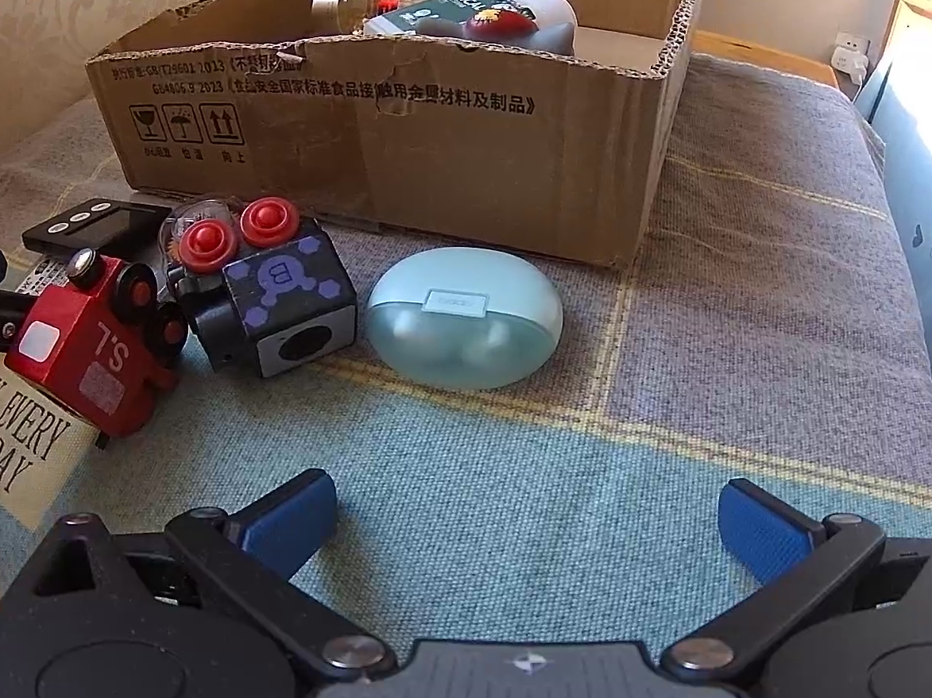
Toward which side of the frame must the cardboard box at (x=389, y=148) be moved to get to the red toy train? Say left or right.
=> left
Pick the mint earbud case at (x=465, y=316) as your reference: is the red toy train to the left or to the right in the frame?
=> left
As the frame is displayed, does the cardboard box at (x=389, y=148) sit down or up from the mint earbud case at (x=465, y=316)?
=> up
